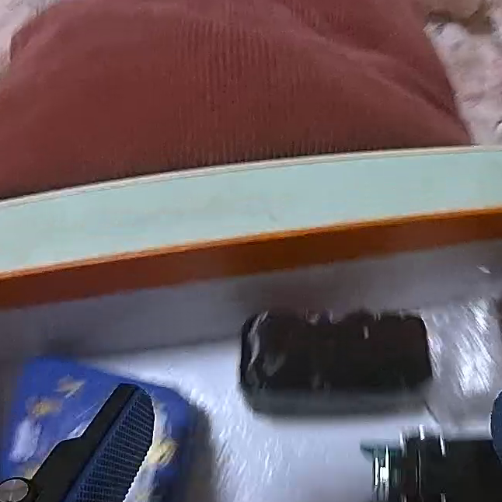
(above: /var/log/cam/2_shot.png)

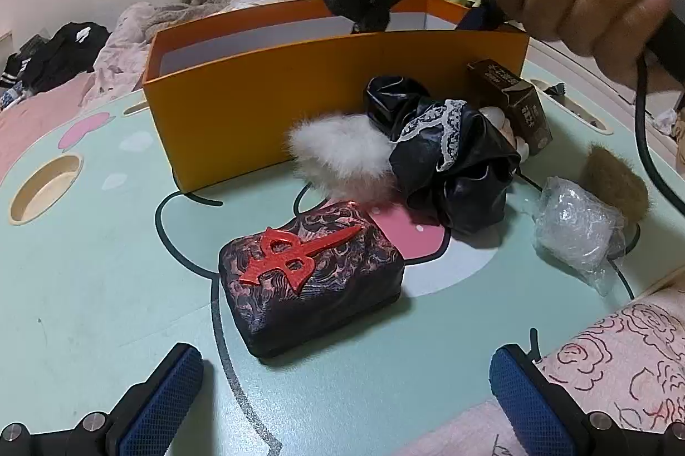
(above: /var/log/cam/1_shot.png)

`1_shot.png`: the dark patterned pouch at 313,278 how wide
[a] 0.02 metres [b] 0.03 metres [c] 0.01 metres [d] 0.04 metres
d
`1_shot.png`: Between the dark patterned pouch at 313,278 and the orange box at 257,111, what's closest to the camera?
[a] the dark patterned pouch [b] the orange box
a
